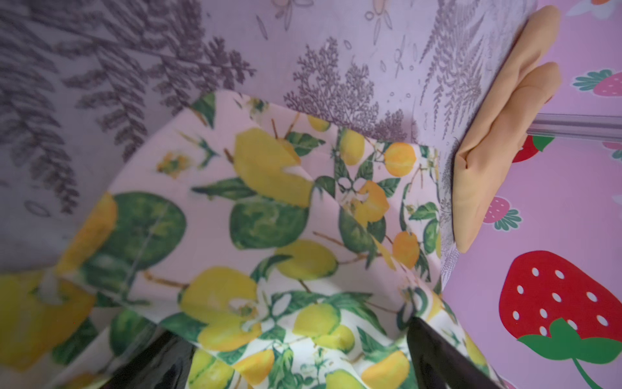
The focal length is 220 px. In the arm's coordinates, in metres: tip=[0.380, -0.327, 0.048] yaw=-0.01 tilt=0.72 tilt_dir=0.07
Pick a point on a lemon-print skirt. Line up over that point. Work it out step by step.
Lemon-print skirt: pixel (296, 305)
Going straight down, the gripper lands at: (260, 284)
Error right in the image: about -0.006 m (as if seen from straight overhead; perspective puts the point's pixel right of the landing spot)
Error up in the image: about 0.021 m (as if seen from straight overhead; perspective puts the point's pixel below the landing spot)
Image right, in the arm's axes = (cos(yaw), sin(yaw)) = (cos(-0.01), sin(-0.01)) = (1.000, -0.010)
Image up, in the arm's axes = (-sin(yaw), cos(yaw)) = (0.010, 1.000)
Move = error right * image right + error up * image up = -0.006 * (1.000, -0.010) + 0.021 * (0.010, 1.000) = (-0.006, 0.021) m
Target = tip + move = (0.380, -0.327) + (-0.006, 0.021) = (0.374, -0.306) m
Distance to move = sqrt((-0.006)^2 + 0.021^2) = 0.022 m
Lined up already (within 0.02 m)? 0.022 >= 0.02, so no
